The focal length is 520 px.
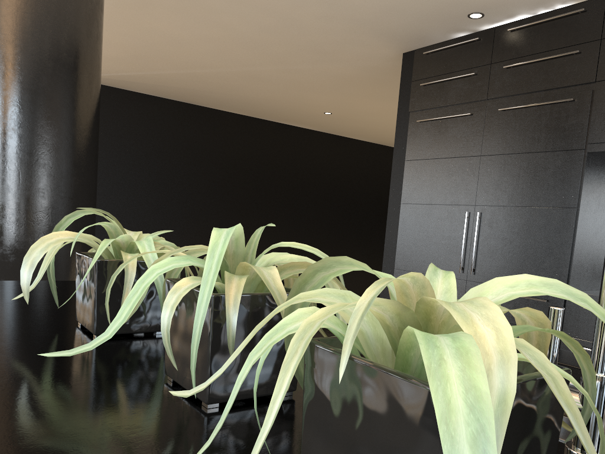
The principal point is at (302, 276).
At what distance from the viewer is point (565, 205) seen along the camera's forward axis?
3132 millimetres

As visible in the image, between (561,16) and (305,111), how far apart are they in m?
3.94

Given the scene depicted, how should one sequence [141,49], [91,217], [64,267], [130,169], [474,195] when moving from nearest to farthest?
1. [64,267]
2. [91,217]
3. [474,195]
4. [141,49]
5. [130,169]

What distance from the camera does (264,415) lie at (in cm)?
65

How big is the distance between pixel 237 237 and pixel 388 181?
8.66 metres

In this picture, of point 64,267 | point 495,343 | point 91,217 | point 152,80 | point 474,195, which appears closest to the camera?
point 495,343

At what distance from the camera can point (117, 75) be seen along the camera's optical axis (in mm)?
5663

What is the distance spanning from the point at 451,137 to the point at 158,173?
4.11 meters

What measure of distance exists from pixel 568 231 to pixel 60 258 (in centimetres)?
285

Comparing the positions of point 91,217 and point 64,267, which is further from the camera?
point 91,217

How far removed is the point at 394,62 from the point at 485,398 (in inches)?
184

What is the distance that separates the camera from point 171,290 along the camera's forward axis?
2.14 ft

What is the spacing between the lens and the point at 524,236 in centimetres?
334

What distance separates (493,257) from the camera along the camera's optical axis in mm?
3524

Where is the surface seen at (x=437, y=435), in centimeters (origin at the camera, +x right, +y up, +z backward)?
(8, -10, -32)

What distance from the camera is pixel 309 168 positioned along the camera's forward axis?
8.05 m

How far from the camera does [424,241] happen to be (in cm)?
400

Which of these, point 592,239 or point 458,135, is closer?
point 592,239

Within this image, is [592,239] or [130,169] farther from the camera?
[130,169]

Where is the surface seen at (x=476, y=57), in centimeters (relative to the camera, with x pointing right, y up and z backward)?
(121, 153, -363)

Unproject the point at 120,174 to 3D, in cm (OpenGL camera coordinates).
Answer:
(-223, 126, -639)

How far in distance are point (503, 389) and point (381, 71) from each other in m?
4.89

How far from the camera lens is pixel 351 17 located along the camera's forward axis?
3583 millimetres
